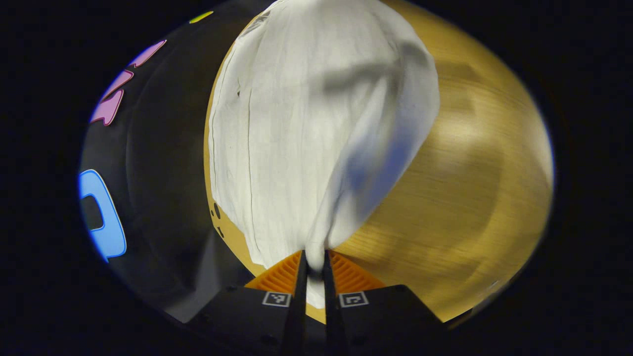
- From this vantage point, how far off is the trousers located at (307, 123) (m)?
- 0.109 m
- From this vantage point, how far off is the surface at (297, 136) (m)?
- 0.118 m
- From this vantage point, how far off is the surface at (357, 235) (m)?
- 0.104 m
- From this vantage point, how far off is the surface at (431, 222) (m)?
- 0.070 m
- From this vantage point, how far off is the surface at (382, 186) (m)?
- 0.086 m
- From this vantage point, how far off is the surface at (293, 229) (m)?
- 0.140 m
